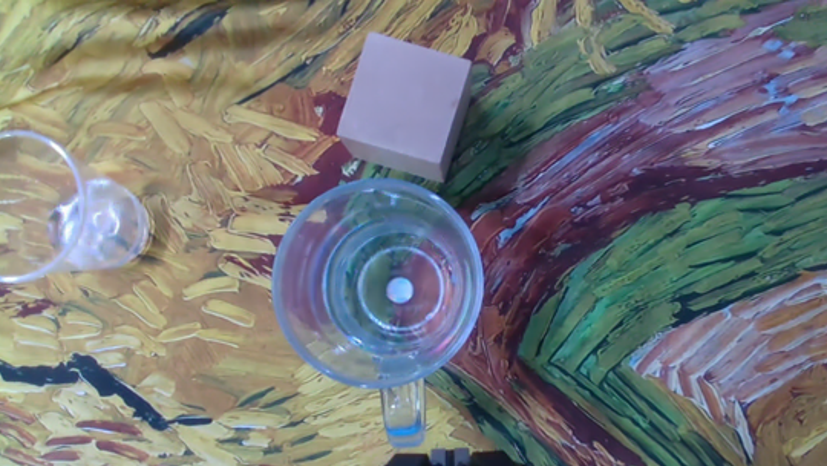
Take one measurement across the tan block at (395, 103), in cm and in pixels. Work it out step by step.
Real size ≈ 6.1 cm
Endpoints: (351, 90), (460, 123)
Size in pixels = √((460 − 351)² + (123 − 90)²) = 114 px
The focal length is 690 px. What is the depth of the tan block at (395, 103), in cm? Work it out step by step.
Distance from the camera = focal length × real size ÷ size in pixels = 690 × 6.1 ÷ 114 = 36.9 cm
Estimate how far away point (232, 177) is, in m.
0.430
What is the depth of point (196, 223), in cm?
42.9
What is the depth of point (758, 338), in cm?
41.9
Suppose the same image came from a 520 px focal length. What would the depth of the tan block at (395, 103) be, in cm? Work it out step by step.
Distance from the camera = focal length × real size ÷ size in pixels = 520 × 6.1 ÷ 114 = 27.8 cm
